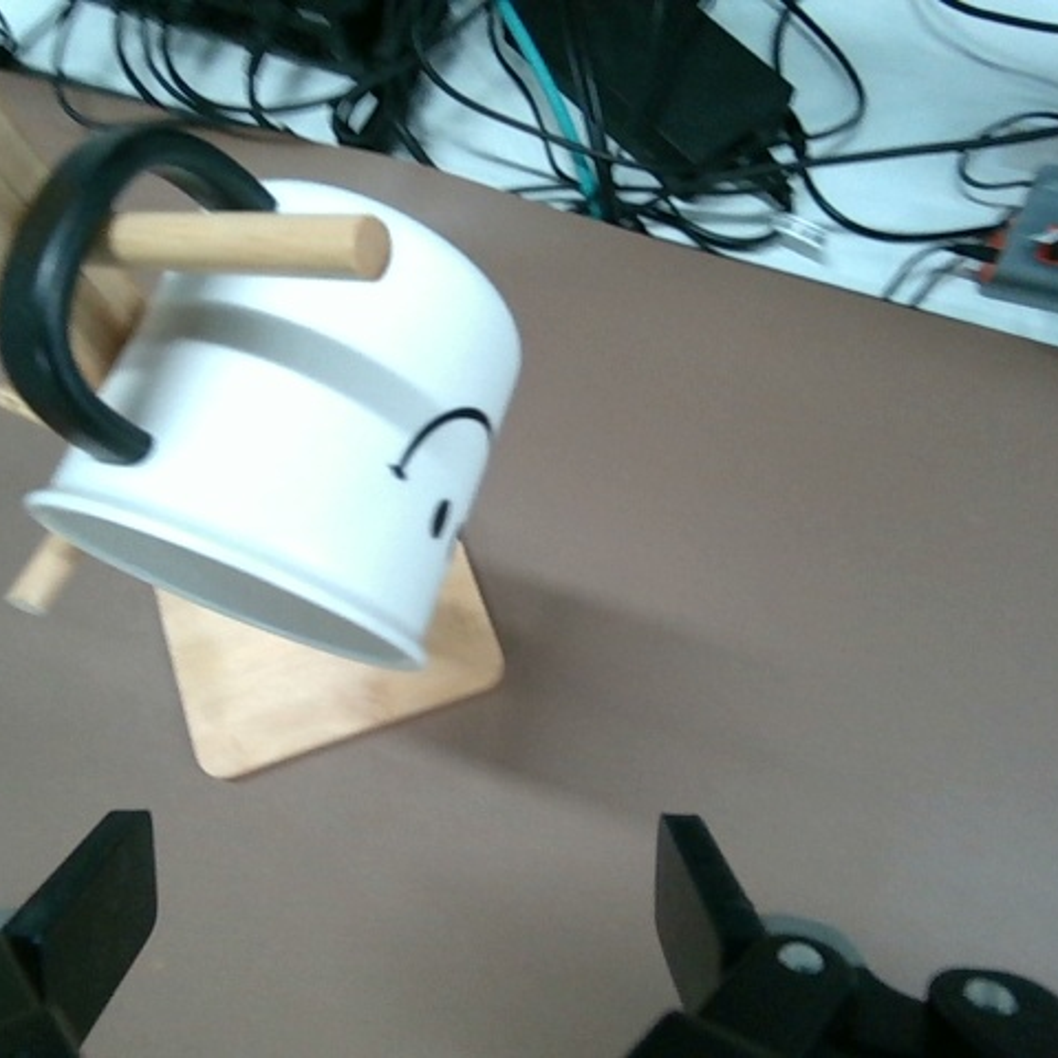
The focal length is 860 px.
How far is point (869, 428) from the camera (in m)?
0.463
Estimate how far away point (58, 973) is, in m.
0.115
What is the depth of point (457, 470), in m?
0.191
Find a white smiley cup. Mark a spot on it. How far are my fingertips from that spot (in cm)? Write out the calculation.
Where the fingertips would meet: pixel (405, 861), depth ≈ 16.4 cm
White smiley cup: pixel (283, 441), depth ≈ 16.6 cm
Ahead = object depth − fingertip depth = 16.6 − 16.4 = 0.2 cm
Right of the fingertips ≈ -2.4 cm
Down from the fingertips ≈ -8.1 cm
Total distance = √(ahead² + right² + down²) = √(0.2² + (-2.4)² + (-8.1)²) = 8.5 cm
